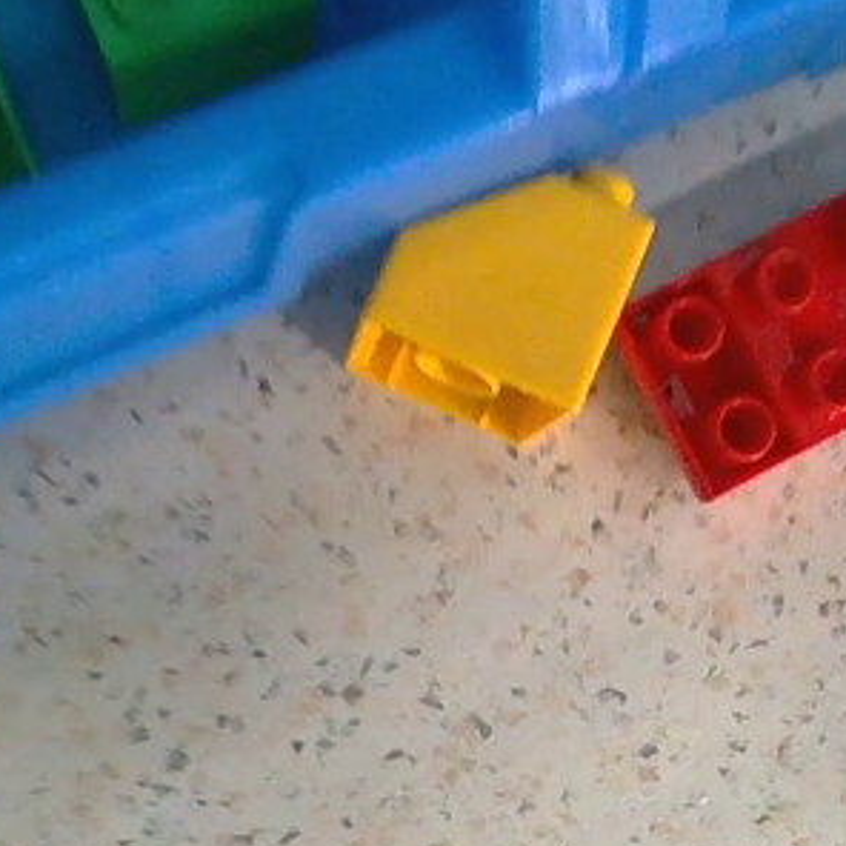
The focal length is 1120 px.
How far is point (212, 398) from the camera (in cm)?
17.6
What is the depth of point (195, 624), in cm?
17.4
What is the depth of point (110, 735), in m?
0.172
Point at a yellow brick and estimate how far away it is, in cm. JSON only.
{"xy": [501, 295], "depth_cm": 14.8}
